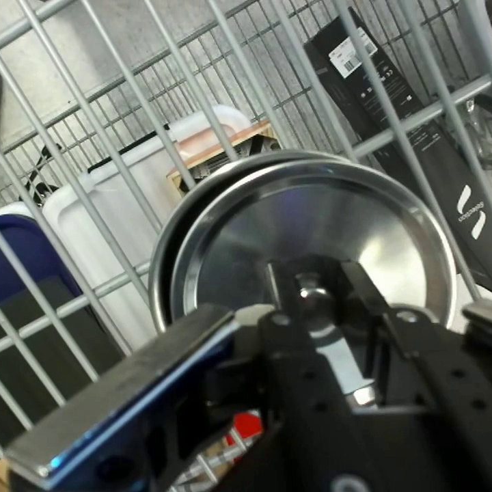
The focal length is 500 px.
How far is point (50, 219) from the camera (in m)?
0.625
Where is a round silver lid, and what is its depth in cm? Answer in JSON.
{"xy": [306, 212], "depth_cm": 17.7}
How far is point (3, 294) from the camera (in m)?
0.626
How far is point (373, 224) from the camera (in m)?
0.178
